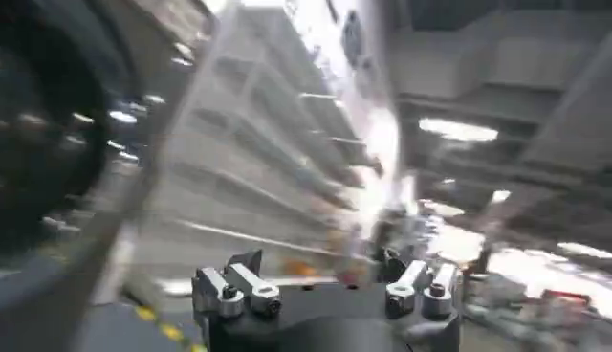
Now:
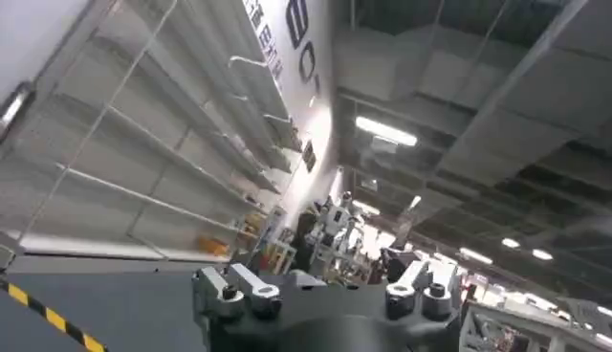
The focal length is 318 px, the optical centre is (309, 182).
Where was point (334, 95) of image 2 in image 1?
[394, 102]
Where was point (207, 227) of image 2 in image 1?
[294, 252]
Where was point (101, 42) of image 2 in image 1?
[201, 112]
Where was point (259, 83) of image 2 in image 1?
[328, 113]
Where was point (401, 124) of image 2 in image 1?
[472, 119]
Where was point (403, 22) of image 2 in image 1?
[460, 18]
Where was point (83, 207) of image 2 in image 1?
[199, 251]
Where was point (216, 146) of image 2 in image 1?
[295, 177]
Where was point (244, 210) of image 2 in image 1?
[325, 232]
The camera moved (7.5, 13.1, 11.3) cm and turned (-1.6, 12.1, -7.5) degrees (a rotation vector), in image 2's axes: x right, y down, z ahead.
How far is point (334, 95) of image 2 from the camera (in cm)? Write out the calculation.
Match in image 1: (394, 102)
Lens distortion: small
Corrected for the turn = (394, 102) rotated by (1.6, -12.1, 7.5) degrees = (335, 103)
Shift in y = 103 - 95 = 8 px, too small to triangulate
Depth ≈ 623.6 cm
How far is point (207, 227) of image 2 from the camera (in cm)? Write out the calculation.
Match in image 1: (294, 252)
Lens distortion: small
Corrected for the turn = (294, 252) rotated by (1.6, -12.1, 7.5) degrees = (217, 238)
Shift in y = 238 - 227 = 11 px
Pixels from centre = 238 - 182 = 56 px
Depth = (focal length × move down - pixels from centre × move ahead) / shift = (318 × 13.1 - 56 × 11.3) / 11 = (4165.8 - 632.8) / 11 = 3533 / 11 = 321.2 cm
